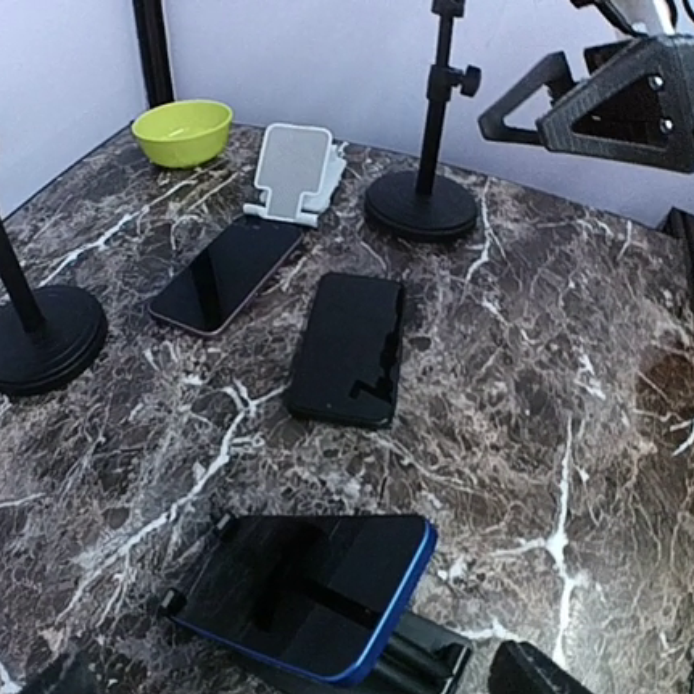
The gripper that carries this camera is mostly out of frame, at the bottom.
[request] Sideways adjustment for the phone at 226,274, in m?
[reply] left by 0.054 metres
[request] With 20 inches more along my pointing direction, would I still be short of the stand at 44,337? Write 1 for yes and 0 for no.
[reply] 0
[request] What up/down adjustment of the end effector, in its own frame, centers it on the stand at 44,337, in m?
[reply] down by 0.038 metres
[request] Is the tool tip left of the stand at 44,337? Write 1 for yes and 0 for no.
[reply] 0
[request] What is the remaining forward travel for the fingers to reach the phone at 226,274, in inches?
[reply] 15.1 inches
